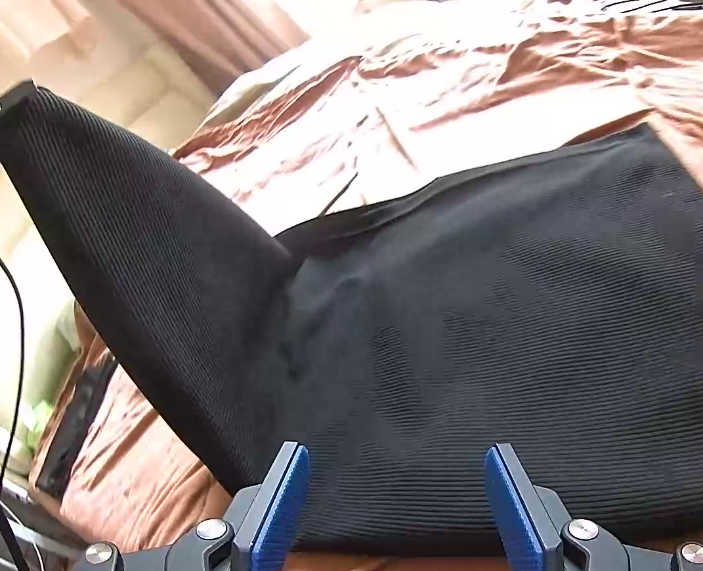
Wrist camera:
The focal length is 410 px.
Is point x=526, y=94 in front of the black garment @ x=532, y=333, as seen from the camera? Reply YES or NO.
NO.
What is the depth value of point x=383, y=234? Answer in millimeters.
The depth is 361mm.
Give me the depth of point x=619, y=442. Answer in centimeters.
About 14.0cm.
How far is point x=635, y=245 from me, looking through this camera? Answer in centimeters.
It's roughly 20.4cm from the lens.
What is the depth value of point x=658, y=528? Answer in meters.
0.106m, roughly.
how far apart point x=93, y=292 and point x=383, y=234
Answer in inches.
About 9.4in, straight-line.
